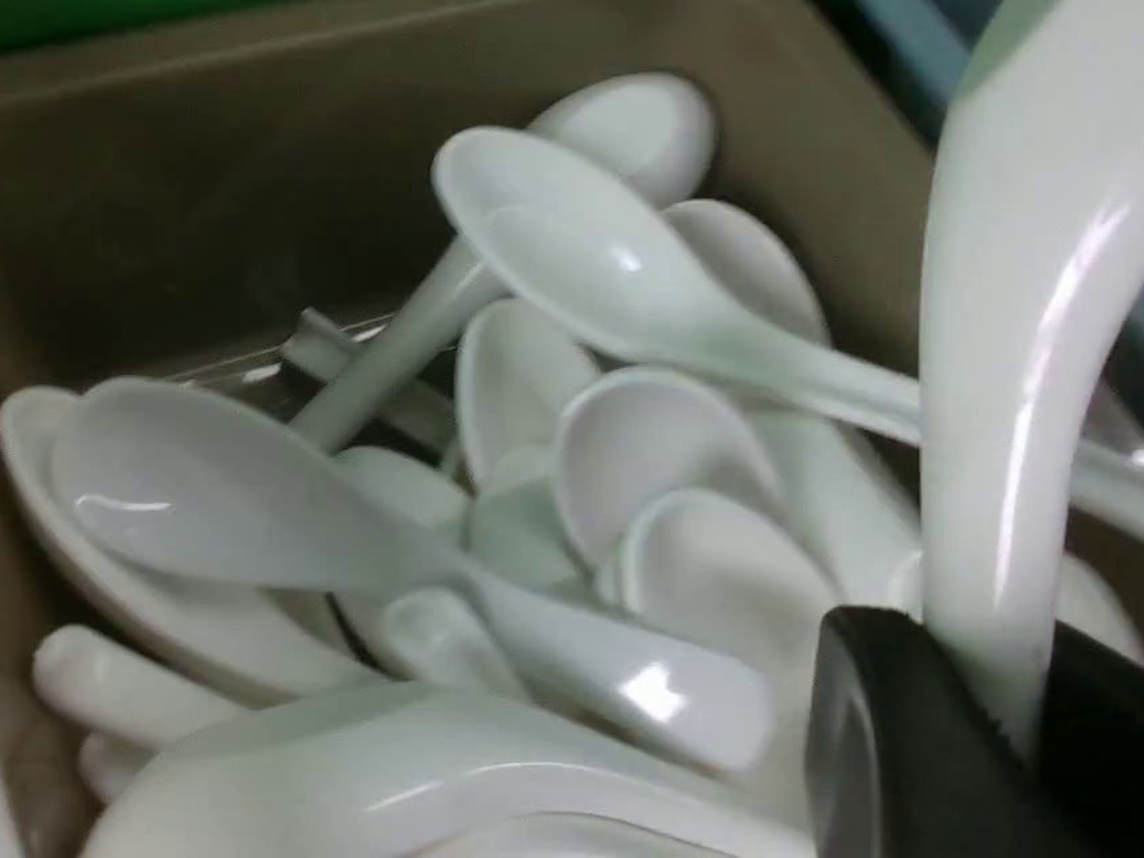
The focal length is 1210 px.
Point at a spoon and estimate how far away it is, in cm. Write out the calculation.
Position in the image: (199, 486)
Endpoints: (59, 437), (764, 686)
Apparent size = √((764 - 59)² + (686 - 437)²) = 748 px
Real size ≈ 12.5 cm
Distance = focal length · real size / apparent size = 1210 · 12.5 / 748 = 20.2 cm
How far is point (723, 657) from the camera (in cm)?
18.5
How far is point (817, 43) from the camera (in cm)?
27.2
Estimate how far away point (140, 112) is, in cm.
24.4
